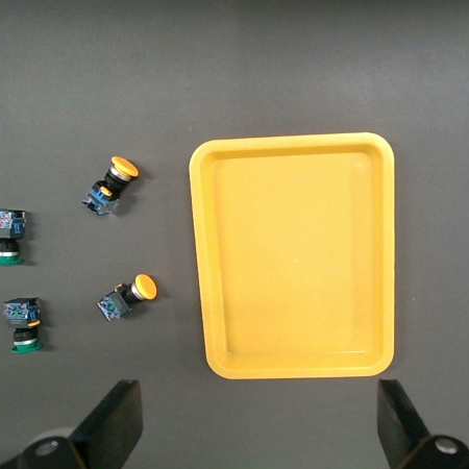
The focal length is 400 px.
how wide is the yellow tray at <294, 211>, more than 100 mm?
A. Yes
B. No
A
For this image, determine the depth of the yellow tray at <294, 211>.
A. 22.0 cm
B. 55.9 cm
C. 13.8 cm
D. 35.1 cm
B
